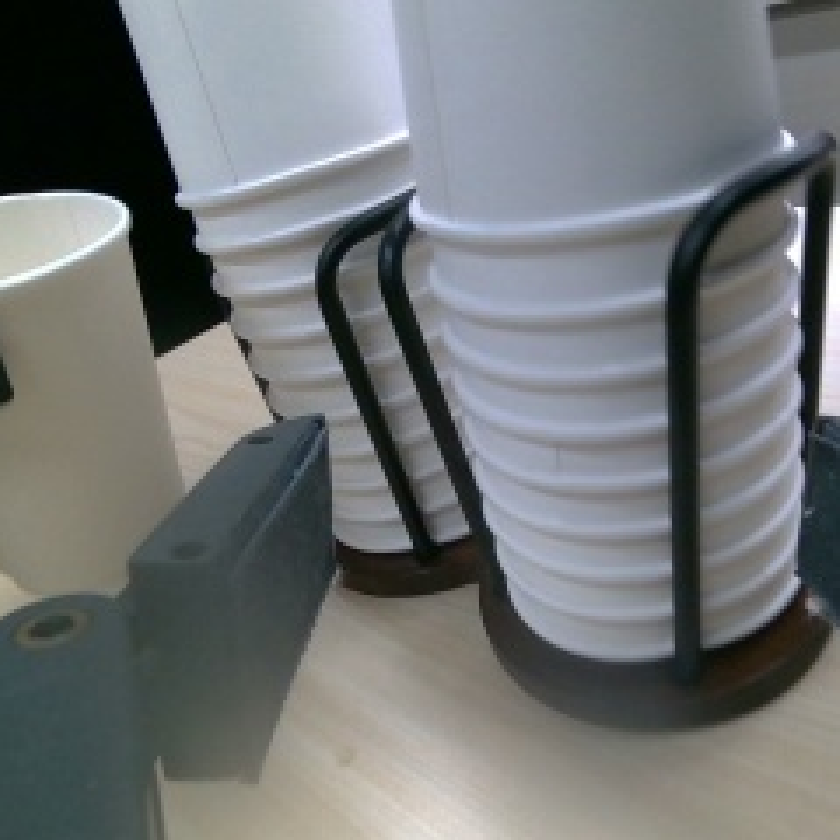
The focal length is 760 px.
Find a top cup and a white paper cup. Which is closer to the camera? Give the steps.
Top cup: pixel (593, 103), depth ~ 13.4 cm
White paper cup: pixel (54, 467), depth ~ 20.8 cm
Comparison: 13.4 < 20.8
Closer: top cup
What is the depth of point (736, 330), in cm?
15.7
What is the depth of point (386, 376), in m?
0.231
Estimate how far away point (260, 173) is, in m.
0.202
